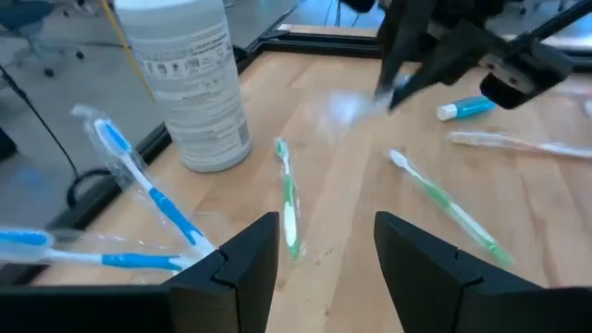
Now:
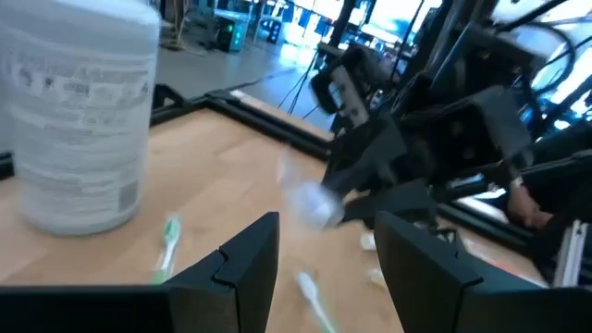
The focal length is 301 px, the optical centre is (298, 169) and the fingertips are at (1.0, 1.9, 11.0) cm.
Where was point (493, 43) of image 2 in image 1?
out of view
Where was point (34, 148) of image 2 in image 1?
[180, 116]
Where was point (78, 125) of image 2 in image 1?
[200, 90]
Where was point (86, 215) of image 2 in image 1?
[224, 153]
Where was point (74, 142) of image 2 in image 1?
[201, 104]
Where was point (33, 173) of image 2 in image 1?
[184, 133]
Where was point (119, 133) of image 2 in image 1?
[224, 88]
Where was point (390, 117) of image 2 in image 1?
out of view
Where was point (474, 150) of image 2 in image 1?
out of view
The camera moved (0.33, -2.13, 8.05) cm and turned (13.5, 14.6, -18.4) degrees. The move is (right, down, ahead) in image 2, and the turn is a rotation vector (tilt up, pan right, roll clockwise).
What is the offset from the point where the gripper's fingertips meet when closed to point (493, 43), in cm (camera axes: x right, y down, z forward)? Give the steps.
Match in image 1: out of view, so can't triangulate
Estimated depth ≈ 22.0 cm
Right of the camera ≈ 14.5 cm
Down from the camera ≈ -9.3 cm
Offset = (right, down, depth) - fingertips = (14.5, -9.3, 22.0) - (1.0, 1.9, 11.0) = (13.5, -11.2, 11.0) cm
Is that point where the fingertips would close? no
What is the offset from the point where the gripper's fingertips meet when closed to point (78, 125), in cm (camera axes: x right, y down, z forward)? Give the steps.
Match in image 1: (200, 90)
Lens distortion: small
Without the rotation = (200, 90) rotated by (-13.5, -14.6, 18.4) degrees = (136, 116)
Disparity in x = 136 - 78 = 58 px
Pixels from centre = 136 - 298 = -162 px
Depth = (focal length × move right - pixels from centre × move ahead) / disparity = (301 × 0.33 - (-162) × 8.05) / 58 = (99.33 - (-1304.1)) / 58 = 1403.43 / 58 = 24.2 cm
Right of the camera ≈ -18.0 cm
Down from the camera ≈ -3.6 cm
Offset = (right, down, depth) - fingertips = (-18.0, -3.6, 24.2) - (1.0, 1.9, 11.0) = (-19.0, -5.5, 13.2) cm
Is that point where the fingertips would close? no
